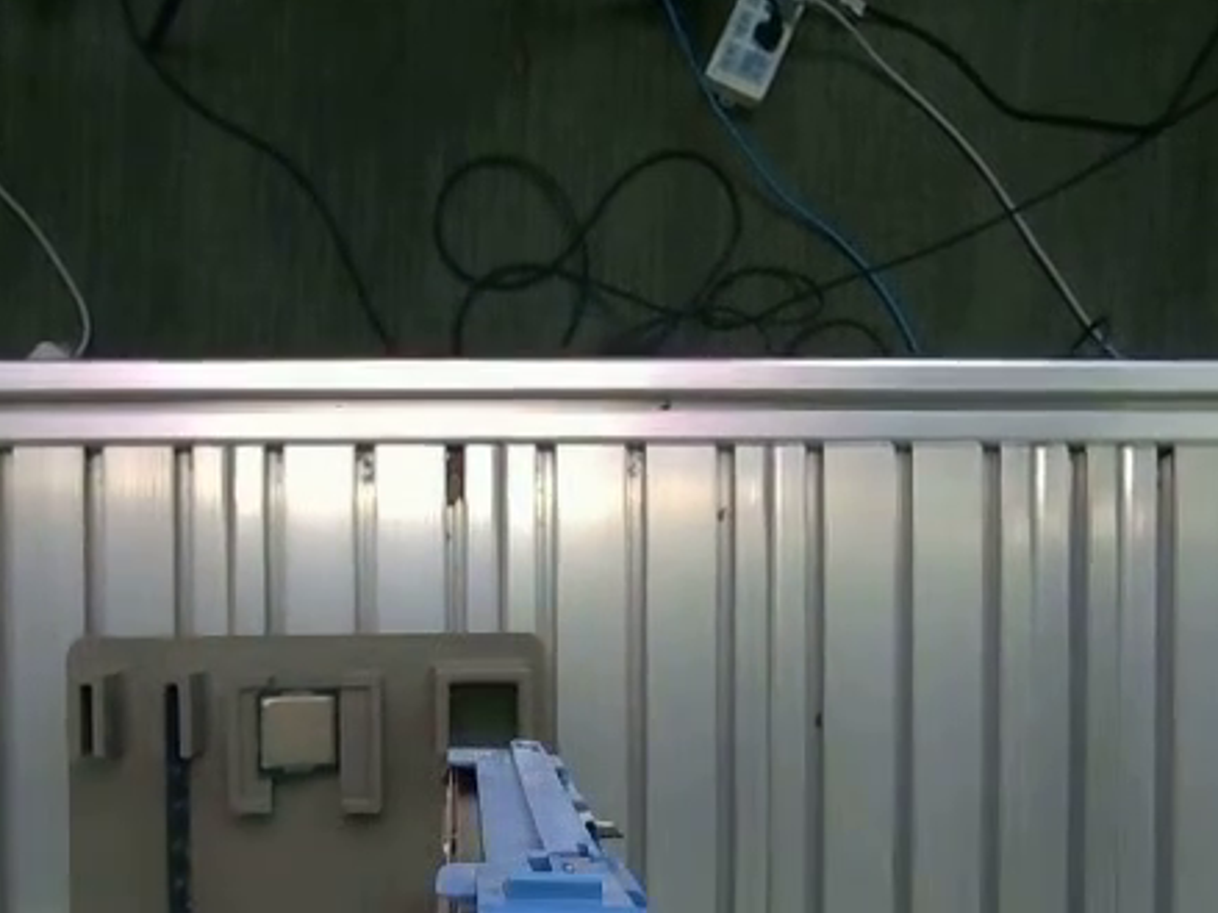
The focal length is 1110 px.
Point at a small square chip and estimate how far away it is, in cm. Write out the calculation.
Position in the image: (298, 734)
Edges: (298, 692), (298, 772)
Apparent size = 772 - 692 = 80 px
Actual size: about 3.4 cm
Depth = focal length * actual size / apparent size = 1110 * 3.4 / 80 = 47.2 cm
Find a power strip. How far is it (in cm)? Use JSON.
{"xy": [756, 6], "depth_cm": 130.9}
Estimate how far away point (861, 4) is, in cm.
133.5
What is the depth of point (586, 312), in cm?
133.8
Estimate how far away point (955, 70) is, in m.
1.340
